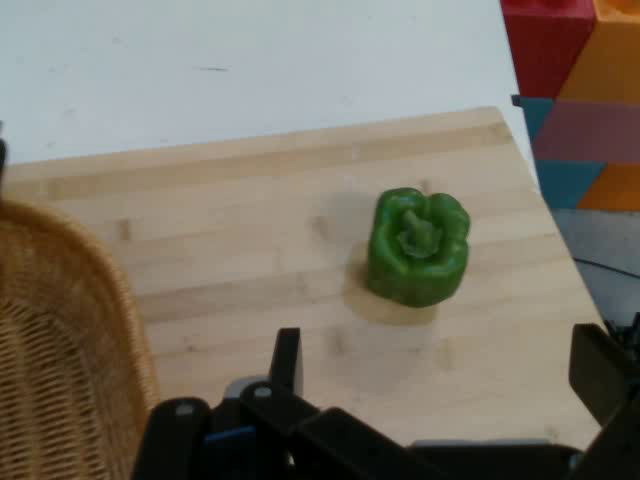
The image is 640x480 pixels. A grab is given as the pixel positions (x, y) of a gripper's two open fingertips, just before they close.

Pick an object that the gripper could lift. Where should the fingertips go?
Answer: [[350, 243], [480, 252]]

